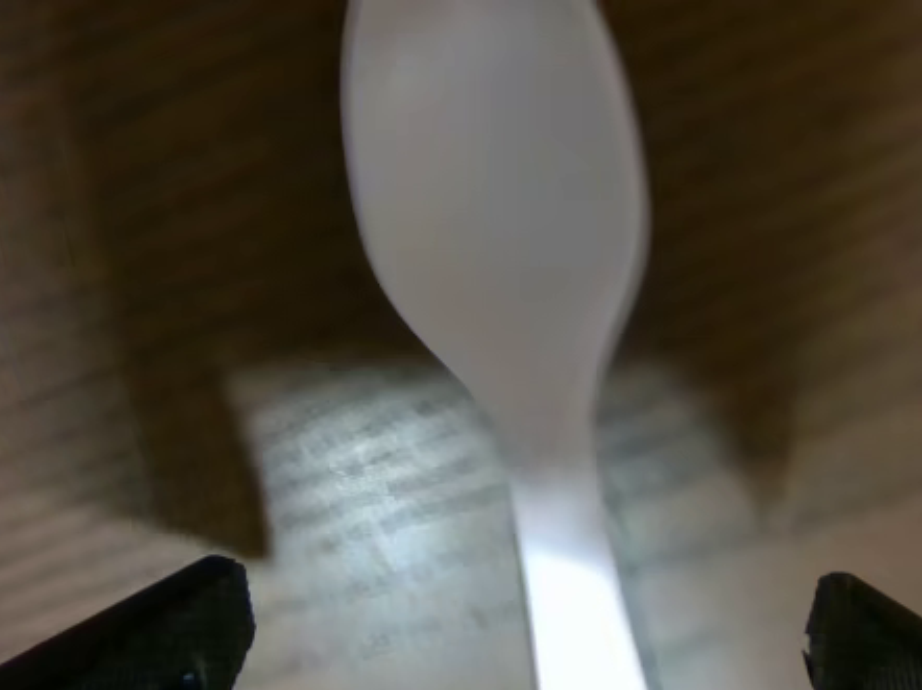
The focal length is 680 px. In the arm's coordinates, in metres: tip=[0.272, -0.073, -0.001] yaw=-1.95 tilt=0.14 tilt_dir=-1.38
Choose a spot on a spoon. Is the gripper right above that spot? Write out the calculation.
Spoon: pixel (491, 124)
Going straight down, the gripper lands at: (513, 563)
Gap right in the picture ≈ -0.003 m
Gap up in the picture ≈ 0.065 m
Picture right, in the arm's axes = (cos(yaw), sin(yaw)) = (cos(-1.95), sin(-1.95)) = (-0.370, -0.929)
Picture up, in the arm's axes = (-sin(yaw), cos(yaw)) = (0.929, -0.370)
Move = gap right × picture right + gap up × picture up = -0.003 × (-0.370, -0.929) + 0.065 × (0.929, -0.370) = (0.061, -0.021) m
New position = tip + move = (0.272, -0.073) + (0.061, -0.021) = (0.333, -0.094) m
Length of the move = √(0.061² + (-0.021)²) = 0.065 m
Lined up (within 0.02 m)? 0.065 ≥ 0.02, so no
